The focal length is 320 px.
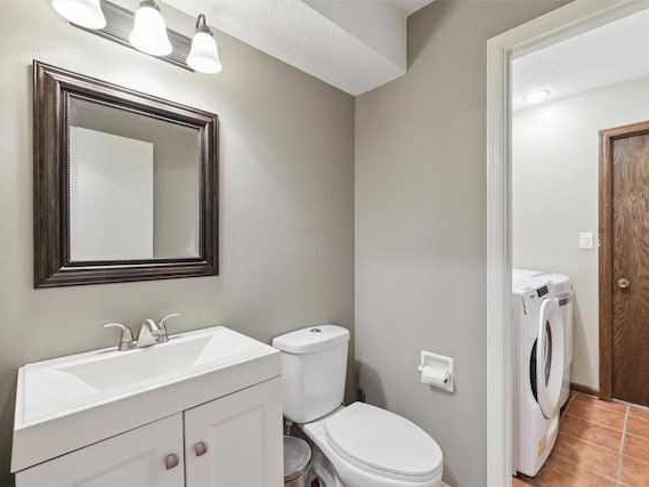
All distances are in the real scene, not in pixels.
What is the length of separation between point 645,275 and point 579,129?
1.19m

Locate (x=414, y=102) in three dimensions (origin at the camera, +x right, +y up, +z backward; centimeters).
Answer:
(48, 75, -171)

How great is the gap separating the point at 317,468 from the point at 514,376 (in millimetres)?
1100

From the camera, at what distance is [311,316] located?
1.78m

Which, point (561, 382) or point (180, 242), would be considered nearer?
point (180, 242)

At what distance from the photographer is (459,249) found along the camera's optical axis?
1543 millimetres

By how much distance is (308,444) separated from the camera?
1.55 meters

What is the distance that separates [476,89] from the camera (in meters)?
1.47

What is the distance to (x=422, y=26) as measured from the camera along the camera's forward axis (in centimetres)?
167

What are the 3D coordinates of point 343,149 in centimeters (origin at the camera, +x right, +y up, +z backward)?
(12, 57, -195)

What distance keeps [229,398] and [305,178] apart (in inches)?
45.1

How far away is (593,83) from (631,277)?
1.46 m

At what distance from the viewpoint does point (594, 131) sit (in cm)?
248

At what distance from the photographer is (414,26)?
170 centimetres

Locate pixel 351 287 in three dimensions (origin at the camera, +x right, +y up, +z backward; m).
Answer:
(0.17, -0.28, -2.00)

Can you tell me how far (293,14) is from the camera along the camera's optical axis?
4.28 ft

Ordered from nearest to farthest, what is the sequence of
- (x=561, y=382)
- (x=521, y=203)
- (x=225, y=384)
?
1. (x=225, y=384)
2. (x=561, y=382)
3. (x=521, y=203)

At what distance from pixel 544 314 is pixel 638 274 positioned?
124 centimetres

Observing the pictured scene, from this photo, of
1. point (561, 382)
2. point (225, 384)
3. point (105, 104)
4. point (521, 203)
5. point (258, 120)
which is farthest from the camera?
point (521, 203)

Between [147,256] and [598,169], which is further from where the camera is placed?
[598,169]

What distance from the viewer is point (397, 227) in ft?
5.87

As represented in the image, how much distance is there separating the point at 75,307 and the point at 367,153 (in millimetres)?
1593

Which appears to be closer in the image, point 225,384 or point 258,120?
point 225,384
